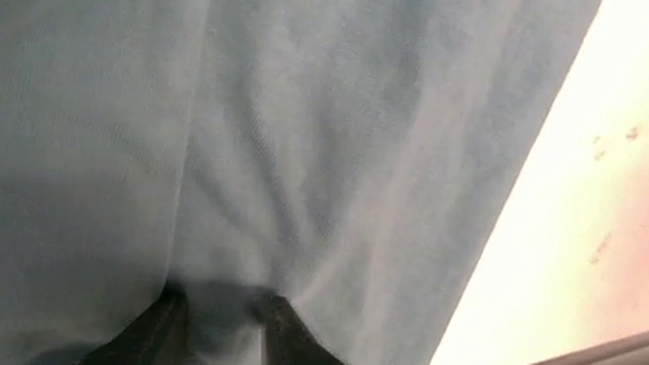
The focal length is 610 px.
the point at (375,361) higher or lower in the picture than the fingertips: lower
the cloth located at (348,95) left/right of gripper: right
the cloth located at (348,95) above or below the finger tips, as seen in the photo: above
